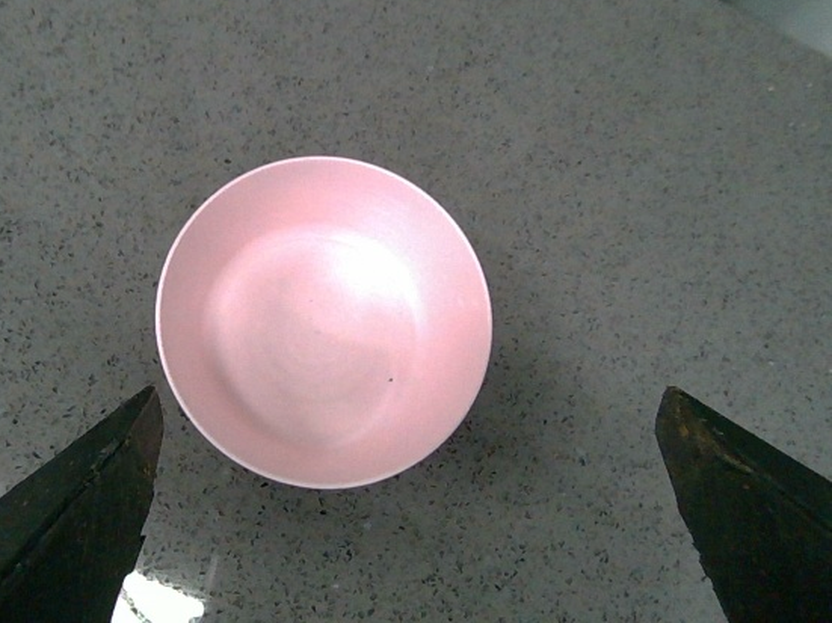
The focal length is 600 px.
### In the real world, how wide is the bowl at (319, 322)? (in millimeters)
120mm

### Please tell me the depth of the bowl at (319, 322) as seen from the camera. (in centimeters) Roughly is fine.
26cm.

